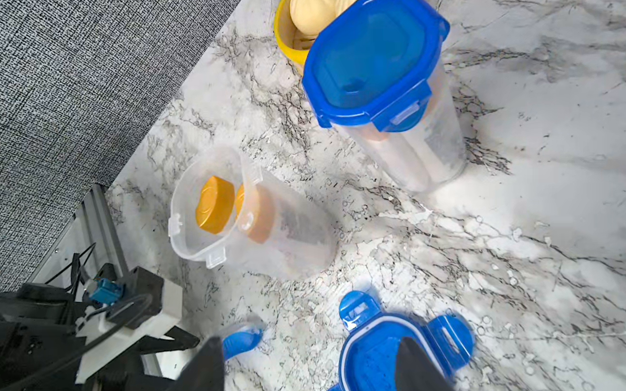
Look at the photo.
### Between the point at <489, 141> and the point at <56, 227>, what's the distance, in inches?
The direct distance between the point at <489, 141> and the point at <56, 227> works out to 31.4 in.

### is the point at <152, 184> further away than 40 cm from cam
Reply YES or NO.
YES.

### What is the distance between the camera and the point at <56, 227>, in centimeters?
The point at <56, 227> is at a depth of 67.9 cm.

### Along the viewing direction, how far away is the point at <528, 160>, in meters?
The depth of the point at <528, 160> is 0.260 m.

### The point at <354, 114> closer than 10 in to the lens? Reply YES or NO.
YES.

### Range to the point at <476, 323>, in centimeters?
The z-distance from the camera to the point at <476, 323> is 24.6 cm.

